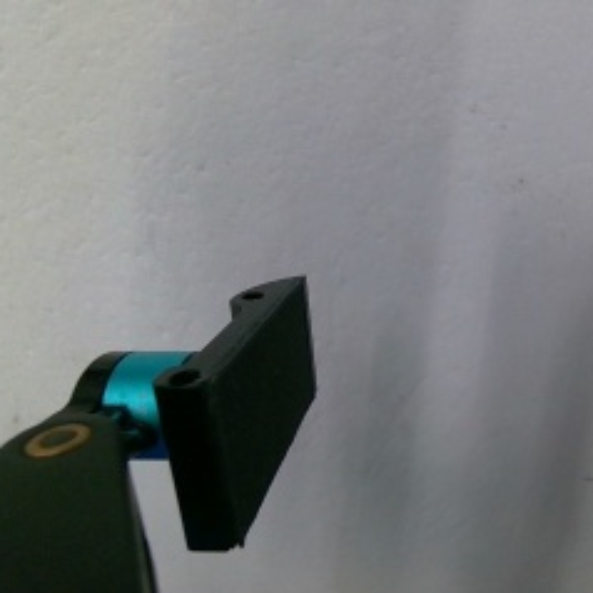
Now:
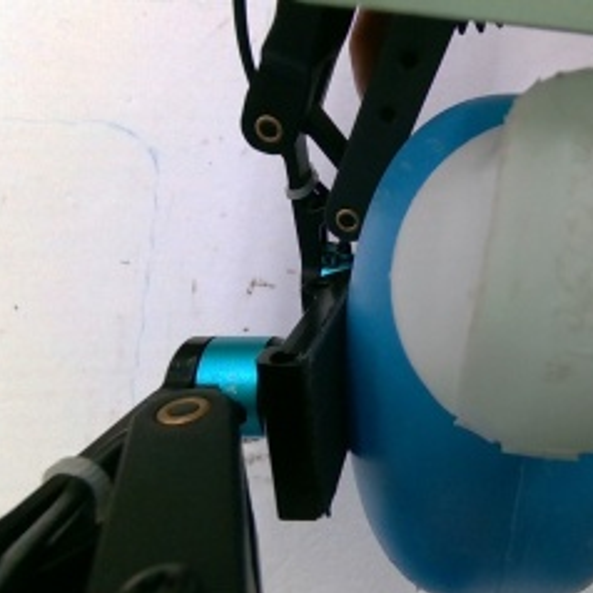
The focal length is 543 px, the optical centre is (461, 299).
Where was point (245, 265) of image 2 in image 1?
out of view
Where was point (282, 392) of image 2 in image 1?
on the gripper
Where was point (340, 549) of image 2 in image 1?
[84, 67]
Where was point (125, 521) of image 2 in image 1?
on the gripper
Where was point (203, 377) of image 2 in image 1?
on the gripper
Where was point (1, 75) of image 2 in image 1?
out of view
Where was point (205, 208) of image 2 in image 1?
out of view
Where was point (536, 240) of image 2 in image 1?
out of view
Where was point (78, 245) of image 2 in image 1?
out of view
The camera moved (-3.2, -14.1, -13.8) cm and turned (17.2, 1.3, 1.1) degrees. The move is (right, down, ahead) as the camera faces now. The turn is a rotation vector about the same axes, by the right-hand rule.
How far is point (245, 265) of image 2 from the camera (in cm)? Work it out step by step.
Same point in image 1: out of view, so can't triangulate
Depth by eye: about 28.5 cm
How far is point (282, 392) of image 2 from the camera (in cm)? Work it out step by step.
Same point in image 1: it moves with the camera, so can't triangulate
Depth by eye: about 7.6 cm
